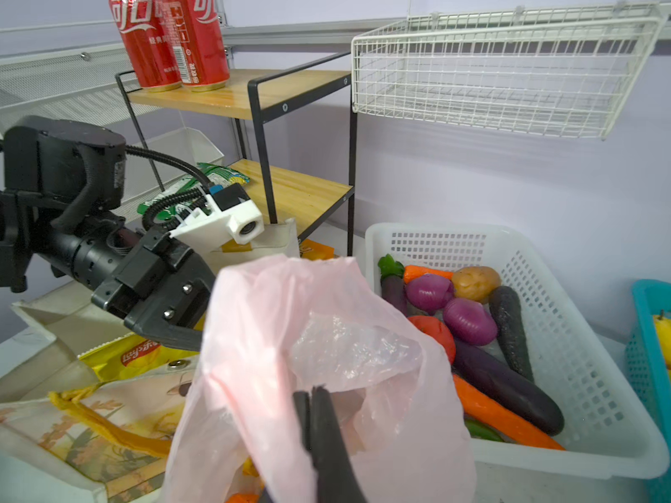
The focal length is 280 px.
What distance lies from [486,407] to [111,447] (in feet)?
1.37

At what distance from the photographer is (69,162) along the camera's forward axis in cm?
17.2

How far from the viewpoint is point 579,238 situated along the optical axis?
0.48 meters

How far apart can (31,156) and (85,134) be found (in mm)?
34

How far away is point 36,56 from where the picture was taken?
16.00 inches

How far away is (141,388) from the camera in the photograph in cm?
21.5

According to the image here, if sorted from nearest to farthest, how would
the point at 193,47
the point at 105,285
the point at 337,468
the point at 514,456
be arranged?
the point at 337,468
the point at 105,285
the point at 514,456
the point at 193,47

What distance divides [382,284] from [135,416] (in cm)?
39.7

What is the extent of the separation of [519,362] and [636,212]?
0.812 ft

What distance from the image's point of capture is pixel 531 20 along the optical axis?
35.9 centimetres

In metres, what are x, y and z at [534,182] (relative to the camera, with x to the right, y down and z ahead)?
(0.307, -0.102, 0.472)

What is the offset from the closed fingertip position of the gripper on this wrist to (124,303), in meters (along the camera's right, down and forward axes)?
(-0.134, -0.015, 0.085)

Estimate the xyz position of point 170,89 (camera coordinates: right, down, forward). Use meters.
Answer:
(-0.238, -0.220, 0.378)

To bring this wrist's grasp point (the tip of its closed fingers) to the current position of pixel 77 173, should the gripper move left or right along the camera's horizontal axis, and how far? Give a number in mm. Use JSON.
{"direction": "left", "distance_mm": 168}

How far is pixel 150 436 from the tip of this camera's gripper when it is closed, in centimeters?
26.8

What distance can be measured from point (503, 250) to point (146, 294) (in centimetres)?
54.3

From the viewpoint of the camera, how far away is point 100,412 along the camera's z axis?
0.697 ft

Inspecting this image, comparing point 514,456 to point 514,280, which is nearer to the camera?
point 514,456

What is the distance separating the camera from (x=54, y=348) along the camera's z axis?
22.5cm

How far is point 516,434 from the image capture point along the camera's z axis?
35.4cm

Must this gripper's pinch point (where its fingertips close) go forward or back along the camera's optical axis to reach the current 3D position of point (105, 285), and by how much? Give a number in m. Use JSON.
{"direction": "forward", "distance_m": 0.077}

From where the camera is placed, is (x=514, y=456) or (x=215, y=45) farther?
(x=215, y=45)

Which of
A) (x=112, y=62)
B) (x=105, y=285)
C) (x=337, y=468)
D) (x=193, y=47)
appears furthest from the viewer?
(x=112, y=62)

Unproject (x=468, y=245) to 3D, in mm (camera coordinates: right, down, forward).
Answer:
(238, -11, 543)

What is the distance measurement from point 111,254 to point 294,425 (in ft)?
0.65

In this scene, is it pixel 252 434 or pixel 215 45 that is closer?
pixel 252 434

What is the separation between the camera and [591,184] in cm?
43.5
